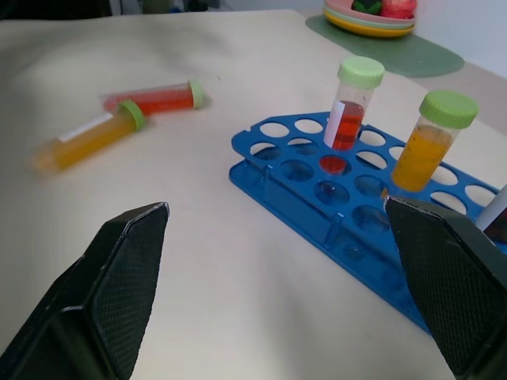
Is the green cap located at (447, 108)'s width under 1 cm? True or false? false
